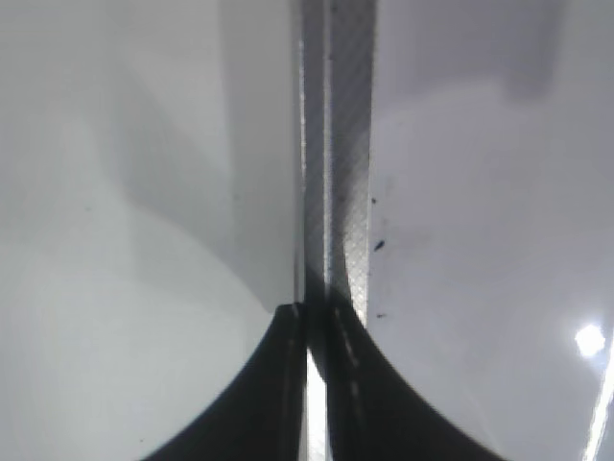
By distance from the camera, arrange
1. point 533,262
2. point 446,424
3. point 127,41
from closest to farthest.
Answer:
point 446,424 < point 127,41 < point 533,262

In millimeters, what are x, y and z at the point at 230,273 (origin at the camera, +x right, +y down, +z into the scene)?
(-20, 15, 122)

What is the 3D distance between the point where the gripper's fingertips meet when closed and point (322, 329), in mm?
6

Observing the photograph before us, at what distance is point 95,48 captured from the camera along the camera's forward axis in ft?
0.331

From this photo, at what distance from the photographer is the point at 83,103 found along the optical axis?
0.342 feet

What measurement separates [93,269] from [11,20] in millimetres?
58

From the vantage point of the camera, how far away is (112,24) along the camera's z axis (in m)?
0.100

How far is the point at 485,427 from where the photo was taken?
0.144 m

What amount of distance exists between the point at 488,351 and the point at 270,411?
0.084 meters

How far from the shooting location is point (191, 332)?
0.127m

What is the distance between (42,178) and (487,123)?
10.3cm

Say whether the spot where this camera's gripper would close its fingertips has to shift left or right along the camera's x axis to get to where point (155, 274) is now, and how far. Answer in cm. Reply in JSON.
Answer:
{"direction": "left", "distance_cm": 4.1}

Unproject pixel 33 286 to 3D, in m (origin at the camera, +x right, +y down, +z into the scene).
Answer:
(-0.068, 0.018, 0.118)

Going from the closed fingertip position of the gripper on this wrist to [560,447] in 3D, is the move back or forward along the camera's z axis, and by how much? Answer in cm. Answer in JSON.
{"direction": "forward", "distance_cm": 3.0}

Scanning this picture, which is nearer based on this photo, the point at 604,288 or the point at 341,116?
the point at 341,116

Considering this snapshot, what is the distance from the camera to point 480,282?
0.125m

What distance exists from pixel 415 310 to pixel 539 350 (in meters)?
0.040

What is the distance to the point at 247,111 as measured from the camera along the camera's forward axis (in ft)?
0.354

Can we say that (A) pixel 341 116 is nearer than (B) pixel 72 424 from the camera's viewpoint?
Yes

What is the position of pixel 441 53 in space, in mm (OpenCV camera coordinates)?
(29, -35, 104)

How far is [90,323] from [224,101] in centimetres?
6.7

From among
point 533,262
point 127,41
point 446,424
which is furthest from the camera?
point 533,262

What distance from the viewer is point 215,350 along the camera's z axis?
0.129 m

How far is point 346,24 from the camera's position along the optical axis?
0.329 ft

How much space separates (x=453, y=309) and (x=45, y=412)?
0.378ft

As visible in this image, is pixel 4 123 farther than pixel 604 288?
No

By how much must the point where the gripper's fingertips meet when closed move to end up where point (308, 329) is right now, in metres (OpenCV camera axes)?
(-0.002, -0.005, 0.005)
